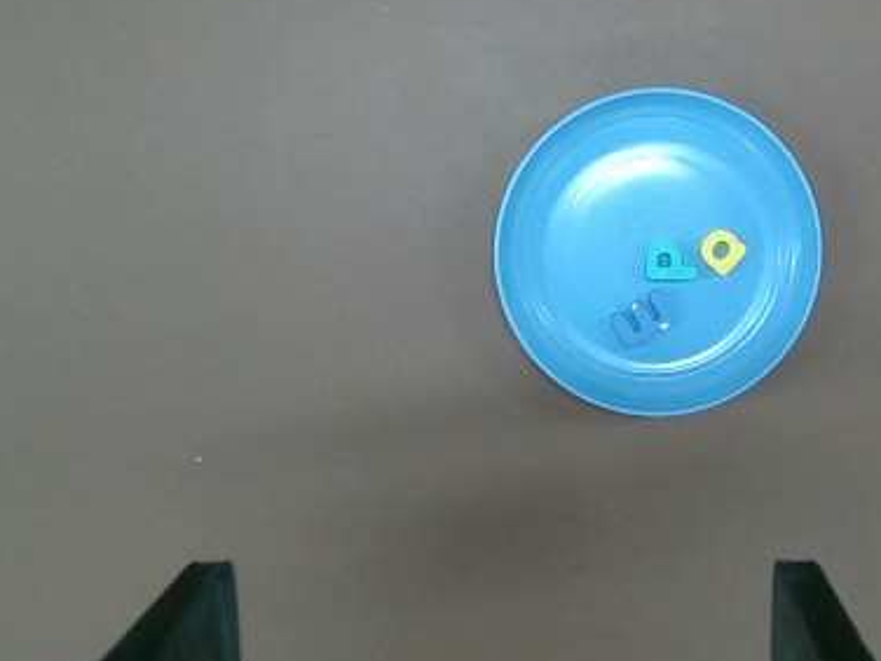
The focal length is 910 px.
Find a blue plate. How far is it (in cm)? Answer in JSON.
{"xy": [638, 315], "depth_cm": 56.1}
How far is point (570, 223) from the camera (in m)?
0.558
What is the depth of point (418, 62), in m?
0.560
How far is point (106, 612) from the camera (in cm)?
56.7
